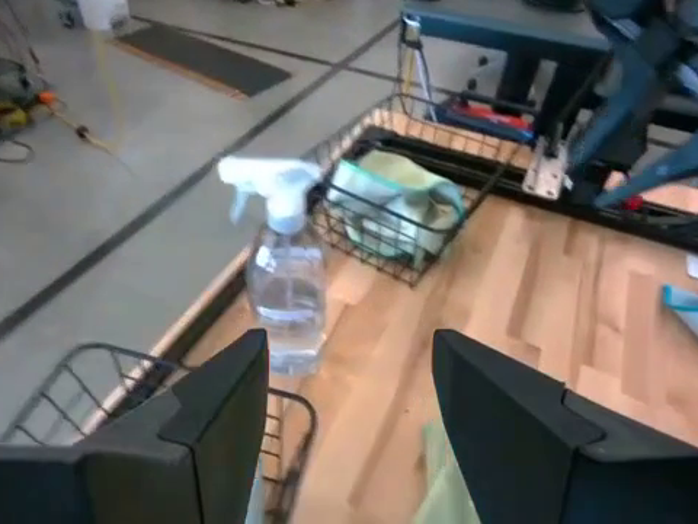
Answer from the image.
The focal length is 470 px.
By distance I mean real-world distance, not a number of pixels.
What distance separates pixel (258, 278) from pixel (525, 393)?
366 mm
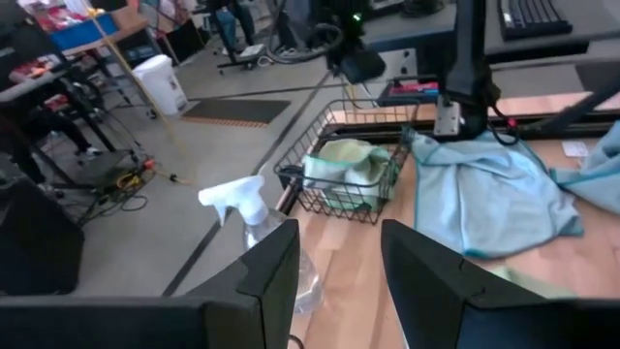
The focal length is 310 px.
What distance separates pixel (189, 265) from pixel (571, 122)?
1871 mm
